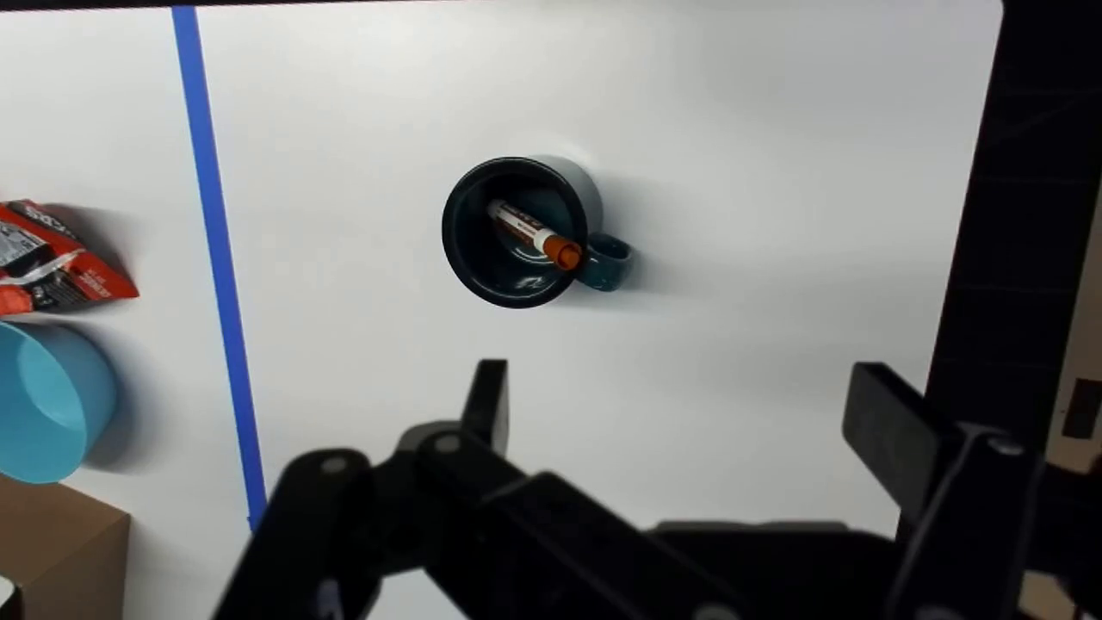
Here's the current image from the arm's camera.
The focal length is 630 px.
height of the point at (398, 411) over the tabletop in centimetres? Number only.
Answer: 0.0
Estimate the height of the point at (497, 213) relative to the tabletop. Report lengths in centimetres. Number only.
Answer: 4.5
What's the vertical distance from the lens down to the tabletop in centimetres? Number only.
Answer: 49.3
